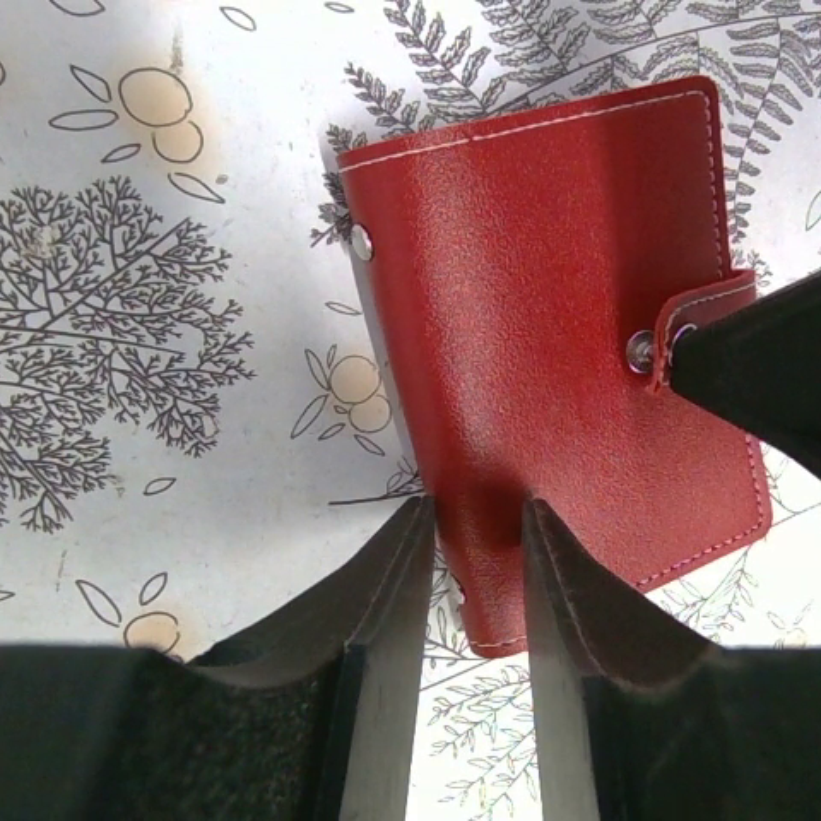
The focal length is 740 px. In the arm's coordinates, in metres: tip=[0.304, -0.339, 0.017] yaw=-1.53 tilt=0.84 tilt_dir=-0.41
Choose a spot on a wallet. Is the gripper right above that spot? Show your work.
Wallet: at (537, 214)
Spot straight below the gripper: (478, 510)
Gap right in the picture ≈ 0.008 m
Gap up in the picture ≈ 0.058 m
Picture right, in the arm's axes = (cos(yaw), sin(yaw)) = (cos(-1.53), sin(-1.53)) = (0.041, -0.999)
Picture up, in the arm's axes = (-sin(yaw), cos(yaw)) = (0.999, 0.041)
Move = gap right × picture right + gap up × picture up = 0.008 × (0.041, -0.999) + 0.058 × (0.999, 0.041) = (0.058, -0.006) m
New position = tip + move = (0.304, -0.339) + (0.058, -0.006) = (0.362, -0.345) m
Distance to move = √(0.058² + (-0.006)²) = 0.058 m
Lined up (within 0.02 m)? 0.058 ≥ 0.02, so no
